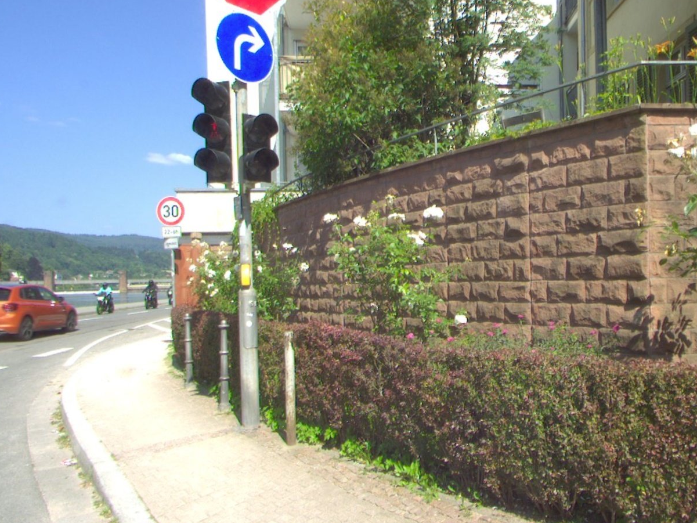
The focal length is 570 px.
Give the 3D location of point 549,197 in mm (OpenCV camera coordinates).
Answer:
(1658, -513, 4576)

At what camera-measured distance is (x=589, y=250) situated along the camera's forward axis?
429 cm

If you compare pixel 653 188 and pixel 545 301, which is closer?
pixel 653 188

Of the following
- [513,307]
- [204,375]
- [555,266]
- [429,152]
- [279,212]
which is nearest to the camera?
[555,266]

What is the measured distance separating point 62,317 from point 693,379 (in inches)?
690

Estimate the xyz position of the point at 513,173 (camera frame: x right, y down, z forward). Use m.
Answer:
(1.45, -0.74, 4.90)

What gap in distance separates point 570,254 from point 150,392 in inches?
207

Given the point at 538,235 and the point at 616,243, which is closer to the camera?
the point at 616,243

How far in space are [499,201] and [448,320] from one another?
4.03ft

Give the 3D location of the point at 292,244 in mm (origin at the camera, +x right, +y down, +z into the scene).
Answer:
(-825, -249, 8741)

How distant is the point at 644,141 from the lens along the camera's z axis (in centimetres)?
395

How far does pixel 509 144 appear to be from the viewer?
16.2 ft

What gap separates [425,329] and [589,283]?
60.5 inches

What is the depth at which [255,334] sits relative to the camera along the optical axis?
524 centimetres

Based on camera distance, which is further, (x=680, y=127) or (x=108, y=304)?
(x=108, y=304)

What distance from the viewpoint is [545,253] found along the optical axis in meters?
4.60

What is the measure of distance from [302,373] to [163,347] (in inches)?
350

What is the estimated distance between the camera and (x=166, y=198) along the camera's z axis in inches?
488

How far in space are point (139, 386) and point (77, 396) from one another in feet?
2.29

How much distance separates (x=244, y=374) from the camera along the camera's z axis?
5220 millimetres

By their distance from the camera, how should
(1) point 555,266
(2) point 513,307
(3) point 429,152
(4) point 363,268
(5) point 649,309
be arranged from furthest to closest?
1. (3) point 429,152
2. (4) point 363,268
3. (2) point 513,307
4. (1) point 555,266
5. (5) point 649,309

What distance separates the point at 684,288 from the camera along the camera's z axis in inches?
153

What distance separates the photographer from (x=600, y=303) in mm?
4206
